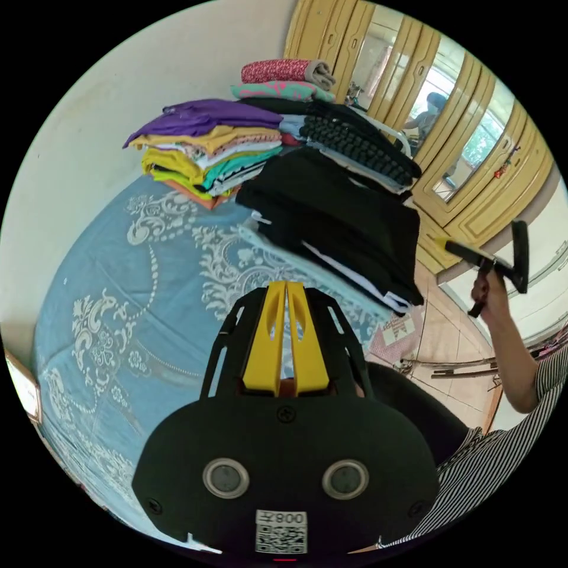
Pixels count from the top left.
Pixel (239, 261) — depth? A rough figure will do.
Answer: 50cm.
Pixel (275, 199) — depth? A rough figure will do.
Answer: 36cm.
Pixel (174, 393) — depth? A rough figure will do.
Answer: 34cm.
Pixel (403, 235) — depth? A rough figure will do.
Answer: 51cm.
